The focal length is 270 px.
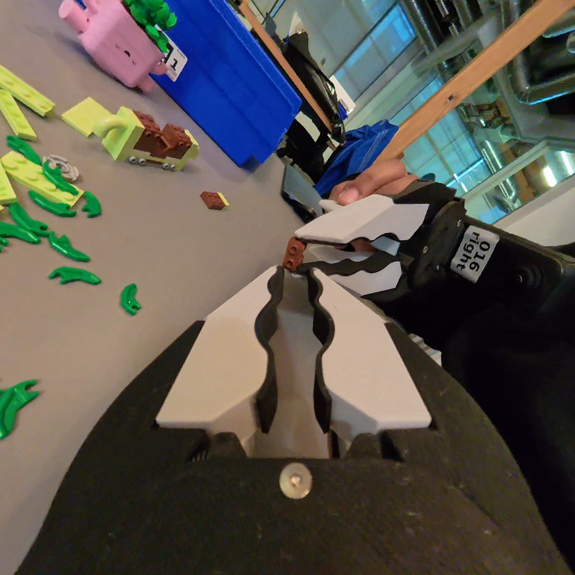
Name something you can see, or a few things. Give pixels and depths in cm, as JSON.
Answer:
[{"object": "blue bin", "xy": [228, 76], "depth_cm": 31.7}, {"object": "grey table", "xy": [158, 287], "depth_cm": 17.1}, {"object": "loose brown brick", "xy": [214, 200], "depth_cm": 26.6}]

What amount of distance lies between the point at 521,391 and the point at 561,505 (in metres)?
0.073

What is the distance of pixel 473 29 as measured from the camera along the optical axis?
10.569 feet

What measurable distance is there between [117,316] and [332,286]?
10.9cm

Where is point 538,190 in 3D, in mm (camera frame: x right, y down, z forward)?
(3537, -1361, 3691)

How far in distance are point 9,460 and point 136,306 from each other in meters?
0.075

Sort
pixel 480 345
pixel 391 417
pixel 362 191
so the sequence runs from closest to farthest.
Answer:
pixel 391 417, pixel 362 191, pixel 480 345

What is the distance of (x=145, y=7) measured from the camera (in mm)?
238

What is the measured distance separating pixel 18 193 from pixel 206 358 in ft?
0.464

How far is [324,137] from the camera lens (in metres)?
1.839

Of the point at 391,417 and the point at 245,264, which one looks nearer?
the point at 391,417

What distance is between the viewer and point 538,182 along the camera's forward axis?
11.854 ft

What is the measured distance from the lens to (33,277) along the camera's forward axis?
0.125 metres

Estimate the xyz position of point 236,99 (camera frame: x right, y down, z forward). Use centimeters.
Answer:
(-5.9, -22.1, 33.0)

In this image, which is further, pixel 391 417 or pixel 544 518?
pixel 544 518

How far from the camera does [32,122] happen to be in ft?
0.567

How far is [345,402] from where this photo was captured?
67 mm

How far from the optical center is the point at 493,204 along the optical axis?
4639 millimetres
